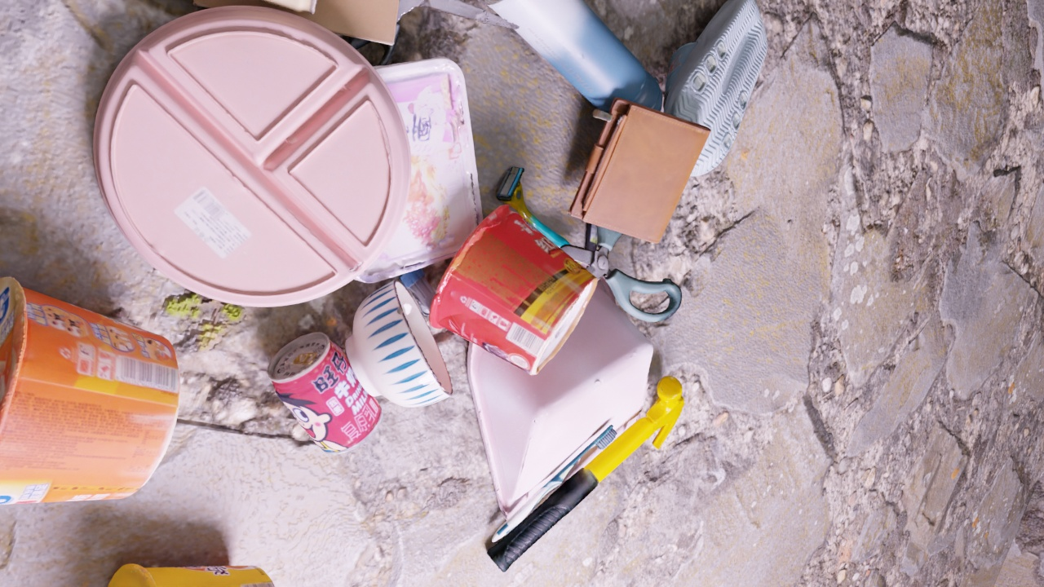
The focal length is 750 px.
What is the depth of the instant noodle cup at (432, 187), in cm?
64.9
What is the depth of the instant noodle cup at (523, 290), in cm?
69.6
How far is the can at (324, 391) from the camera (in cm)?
66.3
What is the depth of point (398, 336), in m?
0.640
